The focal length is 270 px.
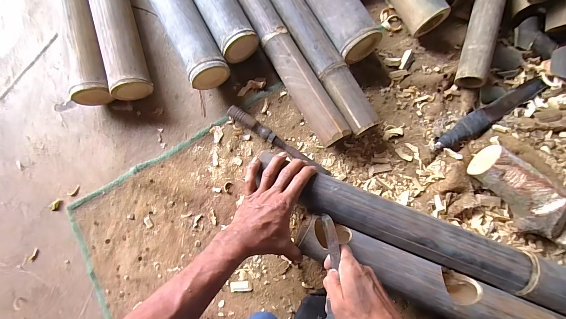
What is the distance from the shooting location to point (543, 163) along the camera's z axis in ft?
1.63

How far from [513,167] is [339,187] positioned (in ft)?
0.94

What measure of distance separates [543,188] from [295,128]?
0.43 m

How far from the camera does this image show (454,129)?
51.4cm

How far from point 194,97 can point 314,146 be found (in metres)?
0.28

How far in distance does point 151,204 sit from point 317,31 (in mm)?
474

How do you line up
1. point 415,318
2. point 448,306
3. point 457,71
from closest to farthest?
1. point 448,306
2. point 415,318
3. point 457,71

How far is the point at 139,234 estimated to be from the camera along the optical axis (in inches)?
20.99

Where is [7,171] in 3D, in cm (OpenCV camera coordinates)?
(-58.6, 2.6, 57.0)

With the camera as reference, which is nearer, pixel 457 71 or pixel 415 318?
pixel 415 318

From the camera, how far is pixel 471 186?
0.50 meters

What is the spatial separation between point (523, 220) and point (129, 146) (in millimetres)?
755

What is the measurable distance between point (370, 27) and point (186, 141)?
1.363ft

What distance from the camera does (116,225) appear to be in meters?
0.54

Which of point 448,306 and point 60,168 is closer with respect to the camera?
point 448,306

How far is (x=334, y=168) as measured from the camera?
1.750 feet

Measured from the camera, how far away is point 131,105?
57.5 cm

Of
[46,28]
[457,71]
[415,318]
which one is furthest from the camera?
[46,28]

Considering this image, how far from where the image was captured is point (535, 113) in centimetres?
51.0

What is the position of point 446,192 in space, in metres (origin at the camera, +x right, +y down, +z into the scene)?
(0.301, 0.061, 0.493)

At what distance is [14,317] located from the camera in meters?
0.52

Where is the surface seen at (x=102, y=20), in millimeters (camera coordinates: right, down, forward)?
(-356, -274, 529)
